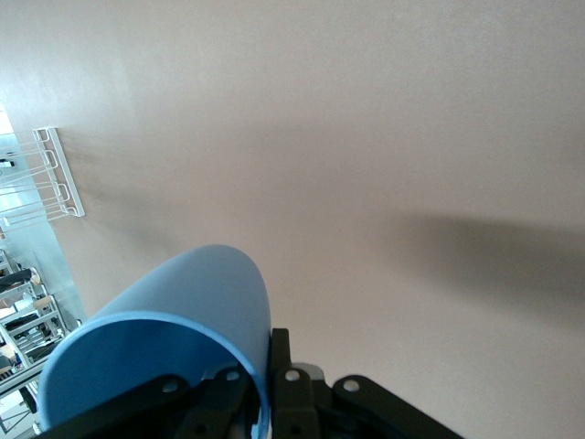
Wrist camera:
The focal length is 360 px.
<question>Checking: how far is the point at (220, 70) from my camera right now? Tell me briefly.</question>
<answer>Roughly 42.4 cm.</answer>
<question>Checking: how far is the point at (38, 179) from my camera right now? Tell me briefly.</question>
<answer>Roughly 107.2 cm.</answer>
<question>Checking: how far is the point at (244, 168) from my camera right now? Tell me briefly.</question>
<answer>Roughly 45.7 cm.</answer>
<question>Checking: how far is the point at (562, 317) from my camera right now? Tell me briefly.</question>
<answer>Roughly 27.7 cm.</answer>
